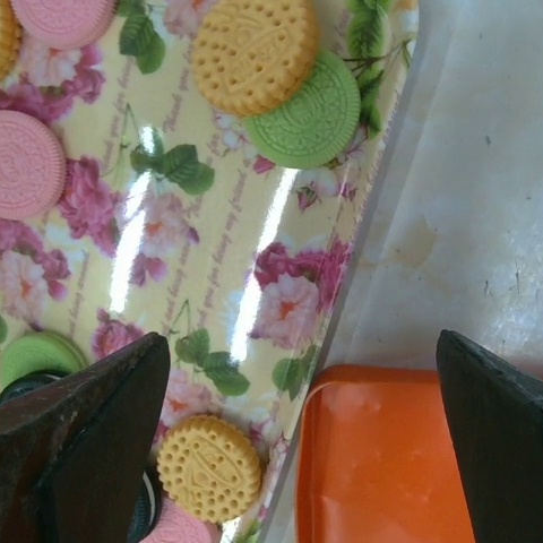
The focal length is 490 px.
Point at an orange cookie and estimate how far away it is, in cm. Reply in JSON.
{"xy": [257, 39], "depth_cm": 16.6}
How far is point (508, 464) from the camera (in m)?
0.10
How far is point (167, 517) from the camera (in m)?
0.23
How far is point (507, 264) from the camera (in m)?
0.19
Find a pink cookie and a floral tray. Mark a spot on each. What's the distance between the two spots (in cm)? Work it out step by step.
Pink cookie: at (10, 149), depth ≈ 20.2 cm
Floral tray: at (190, 243), depth ≈ 20.6 cm
Gap across the image ≈ 8.4 cm
Depth gap = 20.6 - 20.2 = 0.4 cm
Straight-line distance = sqrt(gap across the image^2 + depth gap^2) = sqrt(8.4^2 + 0.4^2) = 8.4 cm
